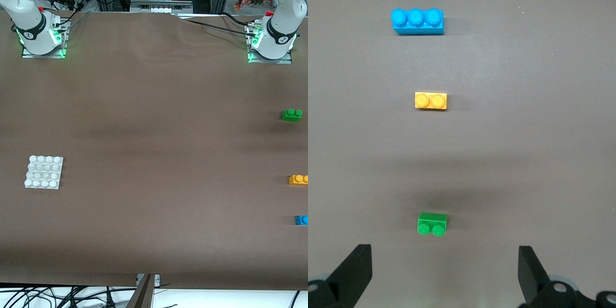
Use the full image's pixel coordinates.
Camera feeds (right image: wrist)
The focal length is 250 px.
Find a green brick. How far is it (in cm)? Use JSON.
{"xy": [431, 223], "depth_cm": 54.4}
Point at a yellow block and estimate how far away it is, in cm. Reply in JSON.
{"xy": [431, 101], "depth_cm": 49.0}
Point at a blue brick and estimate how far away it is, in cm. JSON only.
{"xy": [418, 21], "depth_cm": 45.0}
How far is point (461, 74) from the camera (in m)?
0.519
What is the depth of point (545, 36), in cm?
50.5
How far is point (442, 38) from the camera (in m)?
0.504
